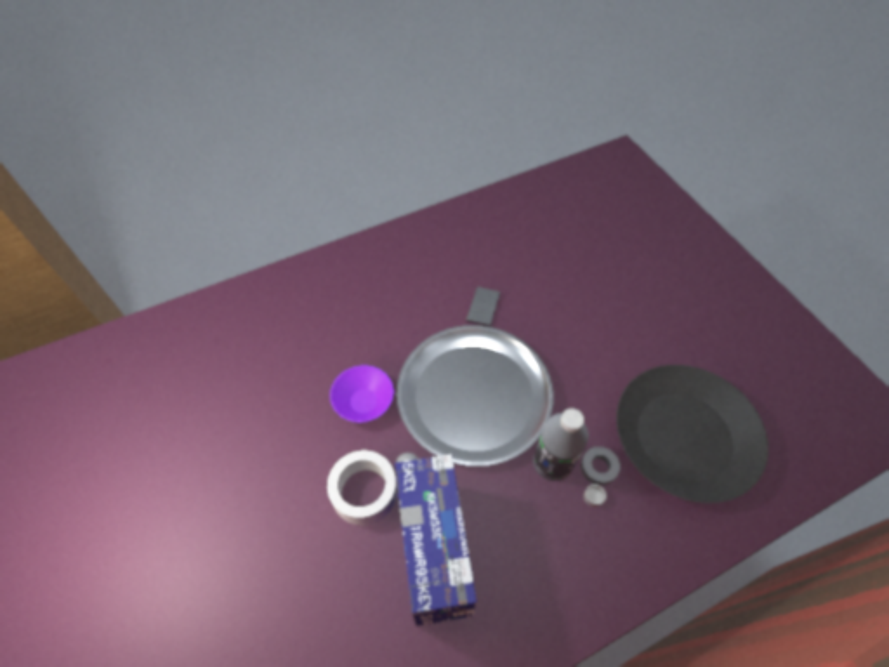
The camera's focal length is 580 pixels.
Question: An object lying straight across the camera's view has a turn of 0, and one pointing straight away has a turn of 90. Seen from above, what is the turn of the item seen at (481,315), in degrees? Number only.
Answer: 74

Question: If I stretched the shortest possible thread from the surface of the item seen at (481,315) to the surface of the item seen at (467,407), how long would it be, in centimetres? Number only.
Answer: 2

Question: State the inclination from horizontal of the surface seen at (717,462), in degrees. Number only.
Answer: 2

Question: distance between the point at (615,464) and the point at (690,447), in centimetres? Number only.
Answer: 14

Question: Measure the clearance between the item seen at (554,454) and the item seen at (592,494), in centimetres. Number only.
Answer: 4

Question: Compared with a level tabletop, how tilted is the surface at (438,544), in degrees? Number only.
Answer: 0

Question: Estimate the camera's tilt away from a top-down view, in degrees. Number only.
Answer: 33

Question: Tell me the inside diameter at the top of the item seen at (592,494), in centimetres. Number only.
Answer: 3

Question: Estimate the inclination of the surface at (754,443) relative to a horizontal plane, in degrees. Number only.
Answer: 35

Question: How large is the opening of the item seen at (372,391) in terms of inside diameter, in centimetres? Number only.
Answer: 10

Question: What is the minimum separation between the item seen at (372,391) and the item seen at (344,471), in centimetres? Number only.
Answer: 6

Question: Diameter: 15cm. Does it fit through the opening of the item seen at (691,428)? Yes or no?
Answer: yes

